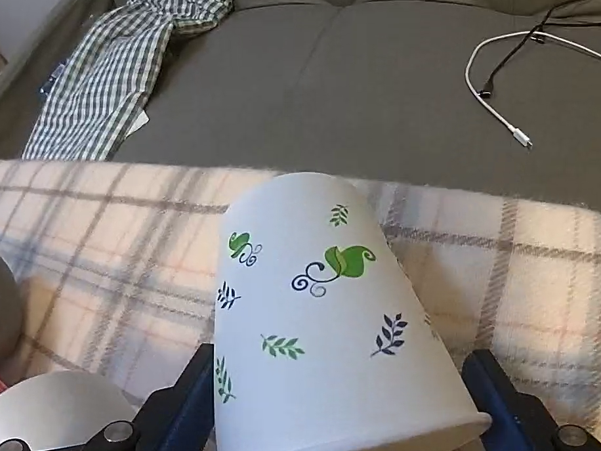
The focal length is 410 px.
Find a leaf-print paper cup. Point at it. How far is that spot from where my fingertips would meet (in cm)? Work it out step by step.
Where the fingertips would meet: pixel (349, 357), depth ~ 12.9 cm
Leaf-print paper cup: pixel (337, 386), depth ~ 7.2 cm
Forward = object depth - fingertip depth = 7.2 - 12.9 = -5.7 cm
Right of the fingertips ~ -0.3 cm
Down from the fingertips ~ -1.0 cm
Total distance = sqrt(forward**2 + right**2 + down**2) = sqrt((-5.7)**2 + (-0.3)**2 + (-1.0)**2) = 5.8 cm
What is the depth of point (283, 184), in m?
0.114
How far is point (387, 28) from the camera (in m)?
0.551
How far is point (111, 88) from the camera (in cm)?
56.3
